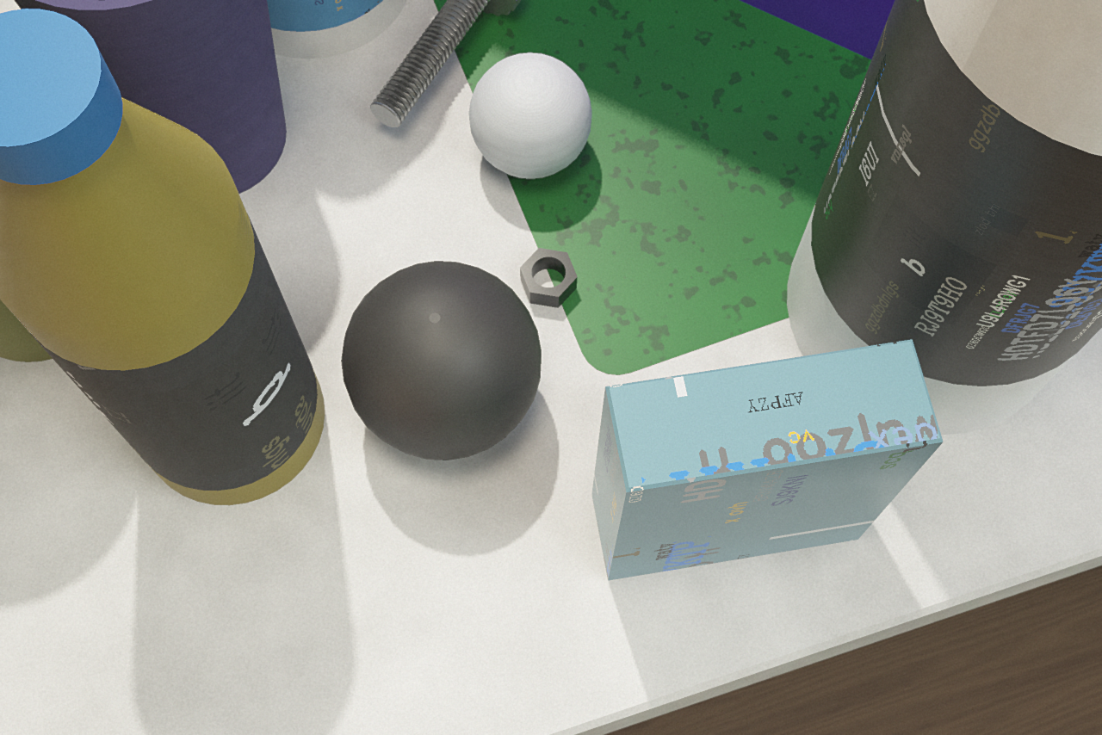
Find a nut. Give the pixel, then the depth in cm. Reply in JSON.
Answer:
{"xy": [548, 262], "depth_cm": 40.8}

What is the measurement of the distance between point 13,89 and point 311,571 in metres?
0.183

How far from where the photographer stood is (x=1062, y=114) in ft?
0.798

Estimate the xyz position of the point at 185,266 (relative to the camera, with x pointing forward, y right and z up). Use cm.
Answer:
(26.7, -7.7, 2.1)

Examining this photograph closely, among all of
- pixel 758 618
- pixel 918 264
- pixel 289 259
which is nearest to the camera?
pixel 918 264

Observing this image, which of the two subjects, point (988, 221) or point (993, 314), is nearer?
point (988, 221)

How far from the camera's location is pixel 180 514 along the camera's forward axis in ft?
1.245

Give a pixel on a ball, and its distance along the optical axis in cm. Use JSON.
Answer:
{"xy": [442, 360], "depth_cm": 33.9}

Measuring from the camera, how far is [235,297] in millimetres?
288

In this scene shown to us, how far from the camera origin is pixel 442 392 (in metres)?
0.341

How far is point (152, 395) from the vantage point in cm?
29.9

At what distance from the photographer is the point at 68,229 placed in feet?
0.815

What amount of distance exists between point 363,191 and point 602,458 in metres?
0.143

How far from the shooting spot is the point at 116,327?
26.7 cm

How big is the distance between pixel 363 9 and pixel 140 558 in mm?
195

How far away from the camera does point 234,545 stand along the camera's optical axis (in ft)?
1.234

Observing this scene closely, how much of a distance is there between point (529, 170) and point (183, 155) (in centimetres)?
15.6

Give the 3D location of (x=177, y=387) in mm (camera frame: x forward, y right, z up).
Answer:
(298, -88, -5)

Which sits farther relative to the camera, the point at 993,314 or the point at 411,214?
the point at 411,214
